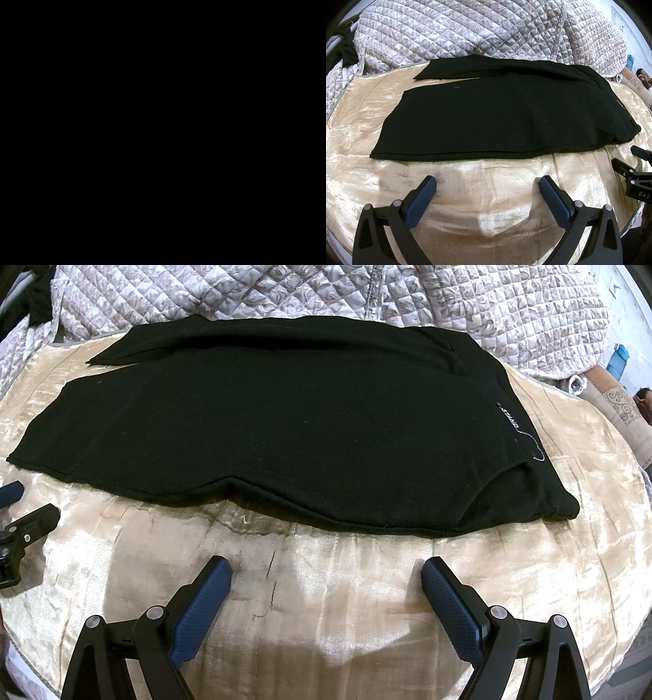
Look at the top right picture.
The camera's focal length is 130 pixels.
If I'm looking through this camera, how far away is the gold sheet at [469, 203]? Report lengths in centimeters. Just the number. 9.3
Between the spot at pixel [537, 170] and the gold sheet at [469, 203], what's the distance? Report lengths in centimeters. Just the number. 7.1
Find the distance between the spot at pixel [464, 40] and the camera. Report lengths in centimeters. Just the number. 29.8
